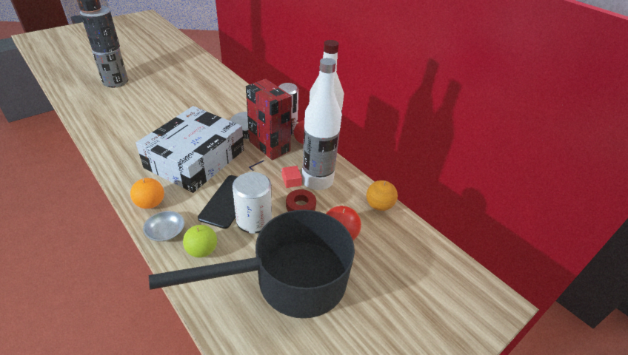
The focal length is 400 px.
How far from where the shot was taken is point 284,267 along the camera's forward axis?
760mm

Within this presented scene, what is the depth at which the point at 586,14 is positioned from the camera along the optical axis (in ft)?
2.44

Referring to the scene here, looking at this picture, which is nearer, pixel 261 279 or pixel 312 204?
pixel 261 279

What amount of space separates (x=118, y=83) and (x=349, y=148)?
79.2cm

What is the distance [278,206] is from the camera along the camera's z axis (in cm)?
88.1

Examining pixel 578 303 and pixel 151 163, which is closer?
pixel 151 163

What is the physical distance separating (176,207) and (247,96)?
305 millimetres

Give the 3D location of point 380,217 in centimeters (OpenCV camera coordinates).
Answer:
(14.5, 8.8, 87.4)

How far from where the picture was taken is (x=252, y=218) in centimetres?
78.5

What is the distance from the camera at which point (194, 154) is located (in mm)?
875

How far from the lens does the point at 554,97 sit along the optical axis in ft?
2.78

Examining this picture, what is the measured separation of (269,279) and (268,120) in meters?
0.41

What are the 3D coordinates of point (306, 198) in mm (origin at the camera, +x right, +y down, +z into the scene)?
(-17, 47, 888)

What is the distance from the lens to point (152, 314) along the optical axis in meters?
1.66

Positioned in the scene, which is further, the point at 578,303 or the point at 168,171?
the point at 578,303

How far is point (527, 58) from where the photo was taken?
0.86 meters

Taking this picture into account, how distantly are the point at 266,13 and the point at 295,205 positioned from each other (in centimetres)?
100.2
